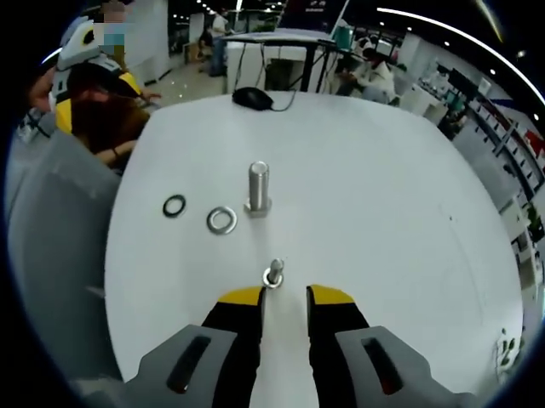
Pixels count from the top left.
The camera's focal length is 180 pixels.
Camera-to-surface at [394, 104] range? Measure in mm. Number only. 1650
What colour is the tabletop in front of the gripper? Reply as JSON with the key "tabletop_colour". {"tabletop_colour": "white"}
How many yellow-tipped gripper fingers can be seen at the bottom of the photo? There are two yellow-tipped gripper fingers.
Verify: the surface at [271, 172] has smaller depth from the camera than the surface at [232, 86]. yes
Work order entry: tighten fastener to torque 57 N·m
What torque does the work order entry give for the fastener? The work order gives a torque of 57 N·m.
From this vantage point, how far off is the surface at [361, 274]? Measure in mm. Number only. 182
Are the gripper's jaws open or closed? Open
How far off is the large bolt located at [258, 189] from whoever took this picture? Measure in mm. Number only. 177
